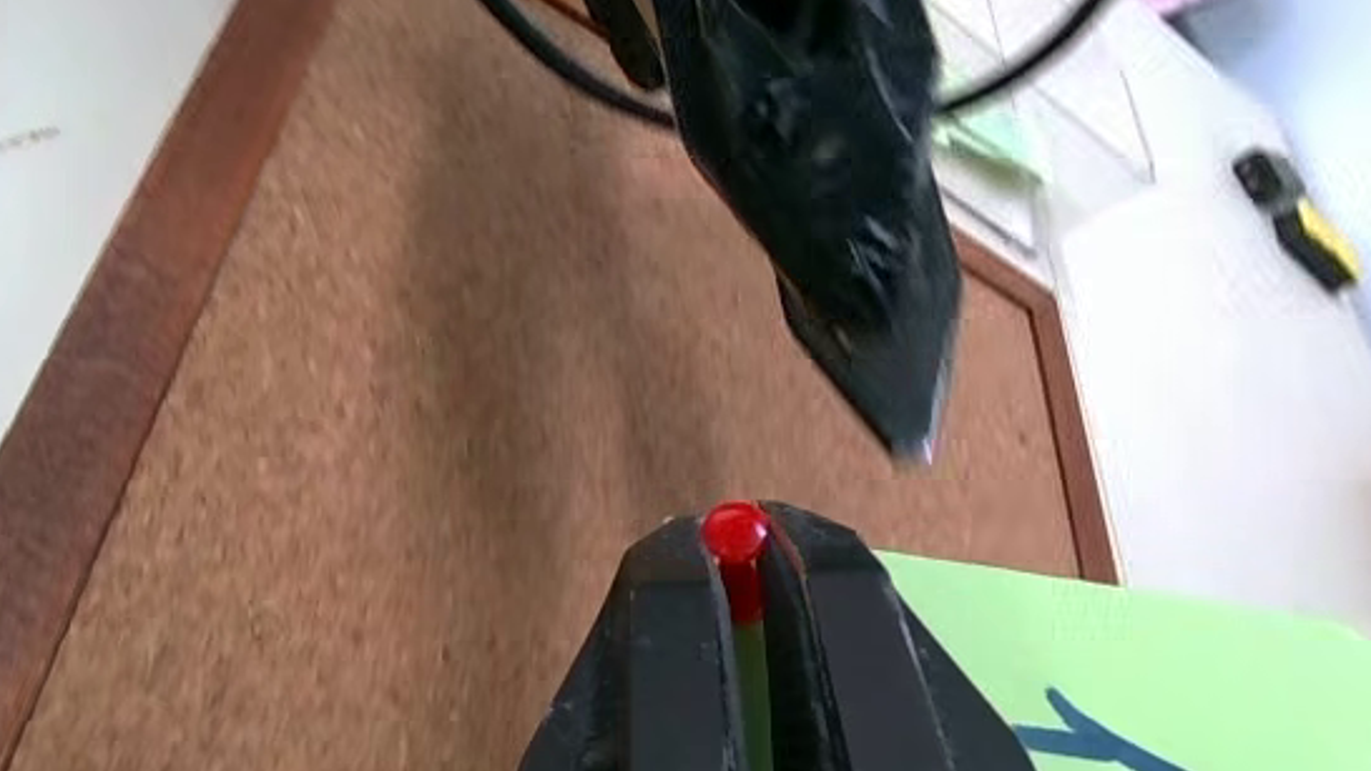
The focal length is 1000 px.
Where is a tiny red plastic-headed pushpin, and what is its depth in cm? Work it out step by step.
Pixel: (736, 526)
Edges: (735, 503), (735, 624)
Size in the image = 624 - 503 = 121 px
Actual size ≈ 1.1 cm
Depth = focal length * actual size / size in the image = 1000 * 1.1 / 121 = 9.1 cm
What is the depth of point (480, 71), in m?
0.242
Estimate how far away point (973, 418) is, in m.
0.308
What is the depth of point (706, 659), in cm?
7.2
